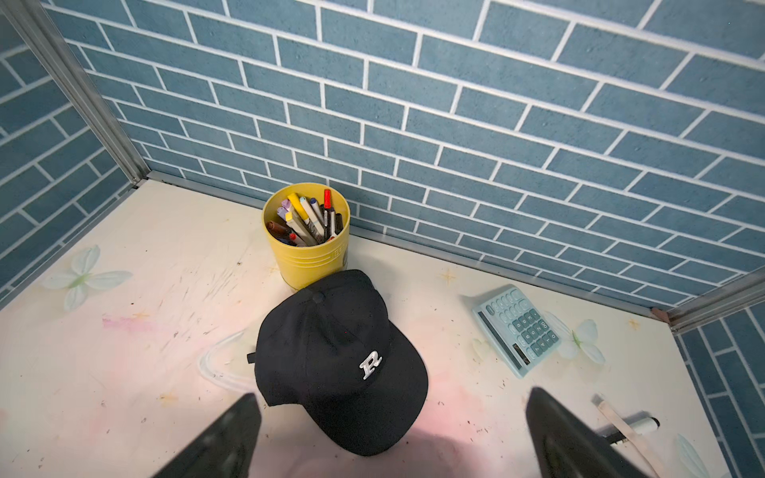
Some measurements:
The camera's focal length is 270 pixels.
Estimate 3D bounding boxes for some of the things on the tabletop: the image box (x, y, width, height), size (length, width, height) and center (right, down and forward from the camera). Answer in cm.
- yellow bucket: [262, 183, 88, 107], [12.1, 11.7, 15.4], [-11.8, 2.1, 44.1] cm
- calculator: [473, 286, 87, 92], [12.2, 11.9, 3.5], [23.5, 15.1, 47.3] cm

